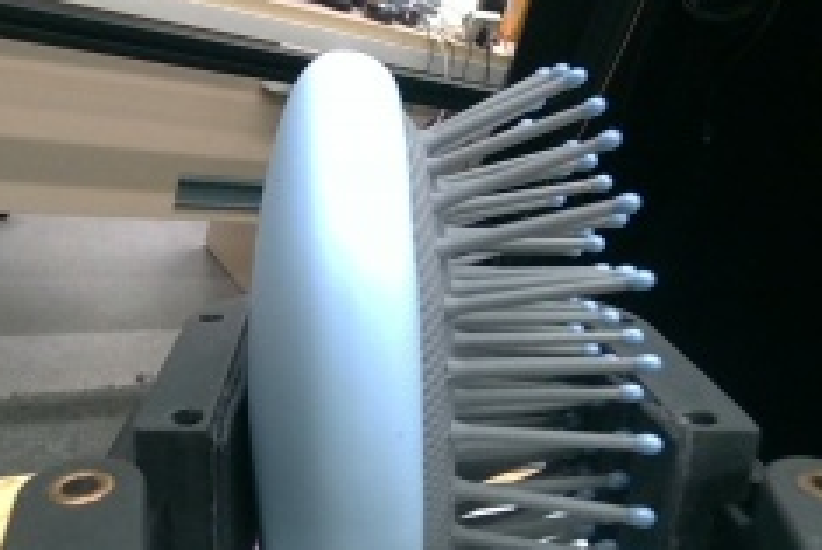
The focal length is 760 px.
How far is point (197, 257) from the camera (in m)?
2.071
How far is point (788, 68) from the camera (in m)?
1.186
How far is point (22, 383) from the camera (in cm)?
141.6
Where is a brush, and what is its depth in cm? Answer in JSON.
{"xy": [449, 362], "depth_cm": 8.4}
